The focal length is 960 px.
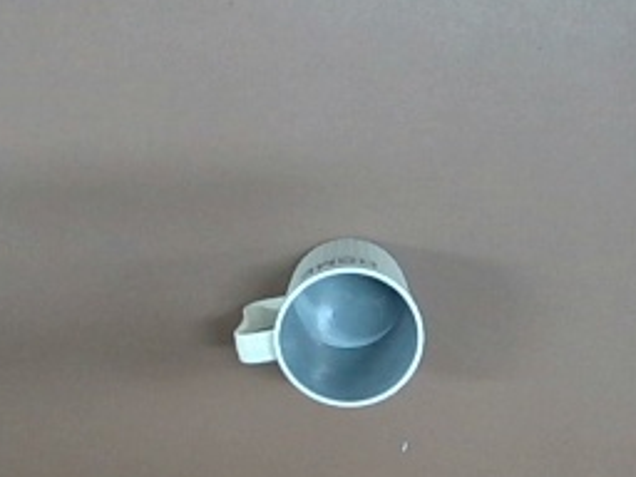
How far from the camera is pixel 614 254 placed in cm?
62.8

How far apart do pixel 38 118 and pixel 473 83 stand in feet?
0.918

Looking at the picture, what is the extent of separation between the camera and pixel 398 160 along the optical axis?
0.621 m

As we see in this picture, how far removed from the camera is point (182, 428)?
66.5cm

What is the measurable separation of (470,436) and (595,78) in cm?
25.0

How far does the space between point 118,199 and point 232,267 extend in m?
0.087

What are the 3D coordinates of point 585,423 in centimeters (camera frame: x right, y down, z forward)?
(18.1, 12.6, 65.4)

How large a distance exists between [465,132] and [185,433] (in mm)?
280

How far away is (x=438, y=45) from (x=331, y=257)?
5.82 inches

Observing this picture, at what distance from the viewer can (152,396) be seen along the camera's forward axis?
2.167 ft

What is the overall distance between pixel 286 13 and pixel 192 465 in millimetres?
315

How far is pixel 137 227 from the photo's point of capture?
2.086 ft

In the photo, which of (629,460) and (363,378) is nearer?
(363,378)

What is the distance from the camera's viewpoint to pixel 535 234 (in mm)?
628

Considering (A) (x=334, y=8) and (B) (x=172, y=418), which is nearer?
(A) (x=334, y=8)

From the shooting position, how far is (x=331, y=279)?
0.635 m

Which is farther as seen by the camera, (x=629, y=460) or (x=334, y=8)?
(x=629, y=460)

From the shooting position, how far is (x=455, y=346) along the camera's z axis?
0.646 m

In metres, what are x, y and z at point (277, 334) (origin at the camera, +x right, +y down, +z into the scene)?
(-0.024, 0.056, 0.556)

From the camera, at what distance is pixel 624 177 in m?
0.618

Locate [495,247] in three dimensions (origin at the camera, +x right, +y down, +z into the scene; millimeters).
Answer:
(115, 6, 631)
